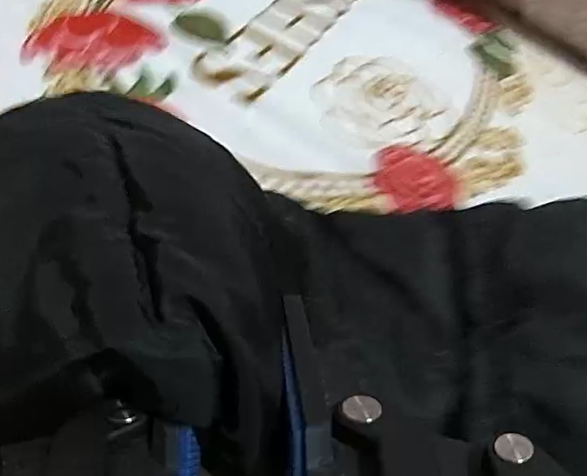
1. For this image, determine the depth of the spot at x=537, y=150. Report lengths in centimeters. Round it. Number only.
36
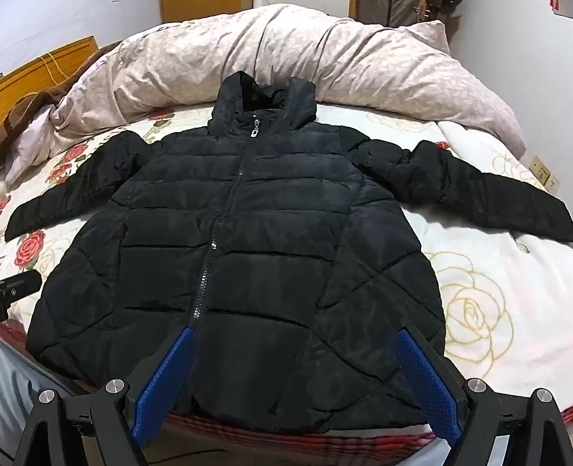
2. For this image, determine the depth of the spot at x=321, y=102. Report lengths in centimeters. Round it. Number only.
74
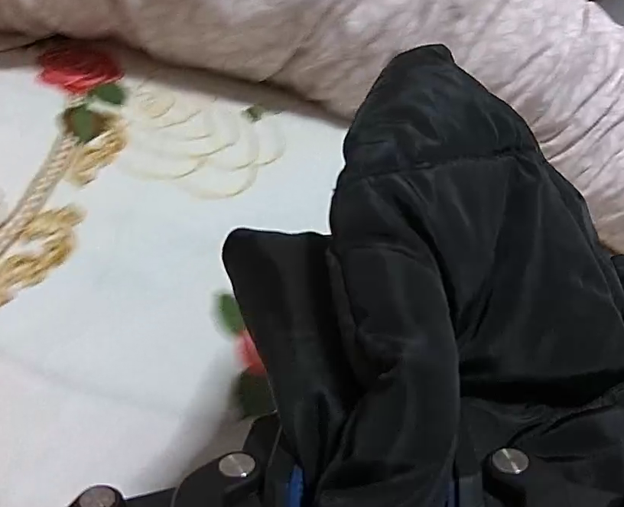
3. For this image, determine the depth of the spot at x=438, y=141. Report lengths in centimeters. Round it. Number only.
11
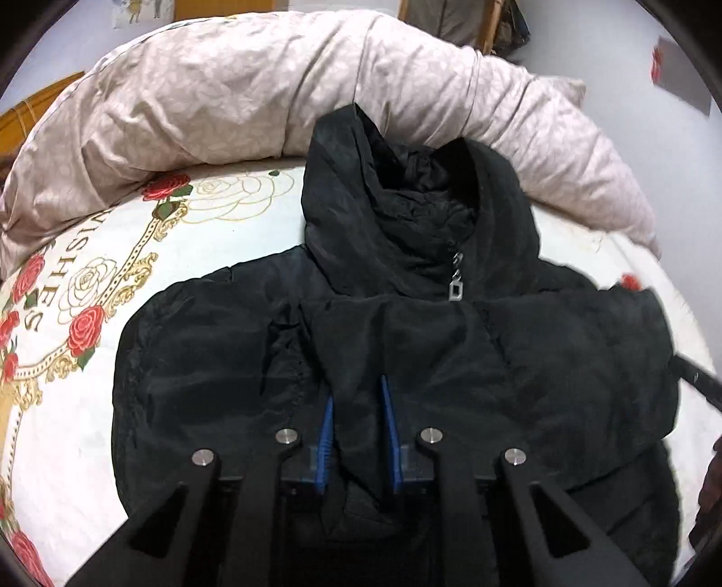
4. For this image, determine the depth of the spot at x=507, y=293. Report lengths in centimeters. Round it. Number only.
21
